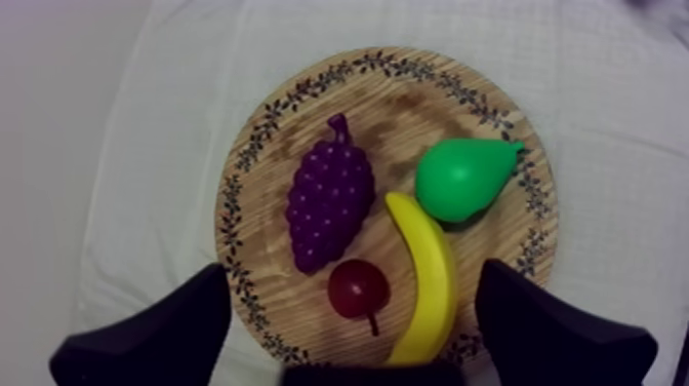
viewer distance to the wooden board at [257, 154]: 0.40 metres
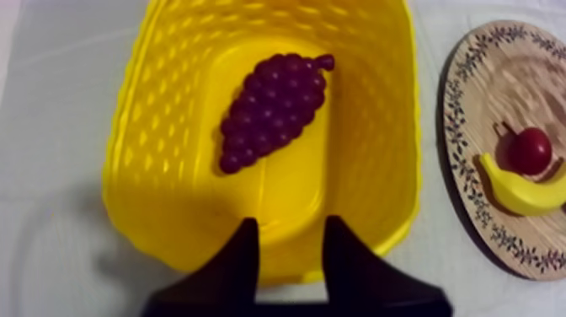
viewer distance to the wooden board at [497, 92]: 0.31 metres
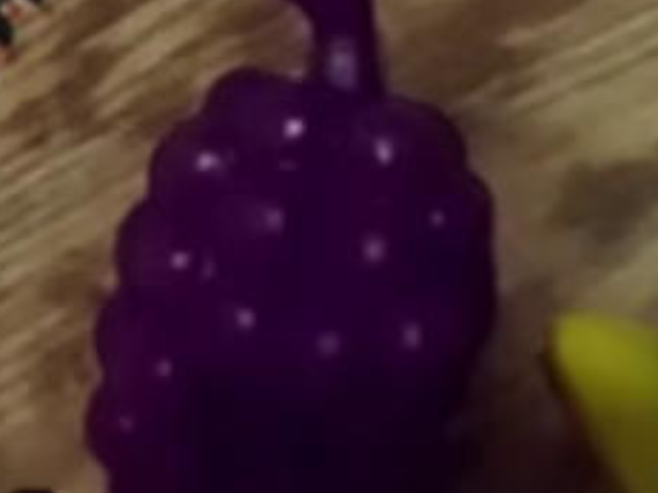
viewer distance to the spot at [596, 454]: 0.19 metres
